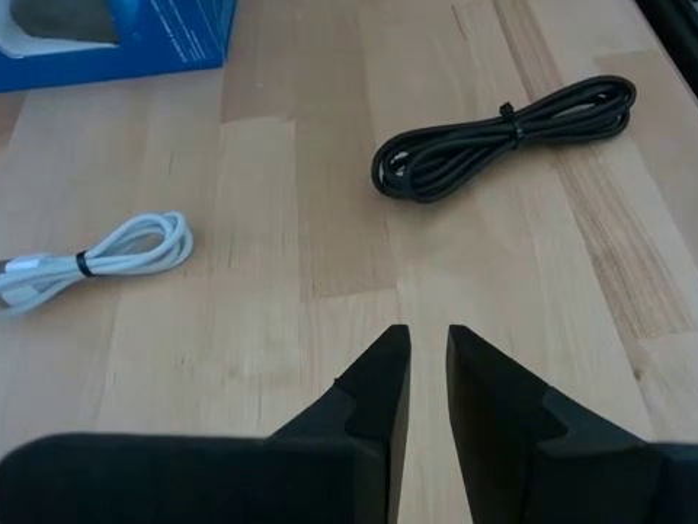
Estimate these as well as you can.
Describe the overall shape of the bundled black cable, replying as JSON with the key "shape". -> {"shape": "elongated looped bundle"}
From where the camera is, is the surface at 233,219 the more distant one compared to the surface at 631,422? (Y/N) -> Y
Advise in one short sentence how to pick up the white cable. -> Grip the bundle gently around its middle near the tie, without pulling on the connectors.
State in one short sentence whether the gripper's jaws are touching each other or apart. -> The gripper's jaws are apart, with a narrow gap between their tips.
Looking at this photo, what's the depth of the blue box at pixel 90,35, in cm? Number only. -> 32.5
farther from camera: the surface at 532,172 or the surface at 611,44? -> surface at 611,44
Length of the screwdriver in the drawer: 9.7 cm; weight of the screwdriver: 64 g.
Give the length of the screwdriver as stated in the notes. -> 9.7 cm
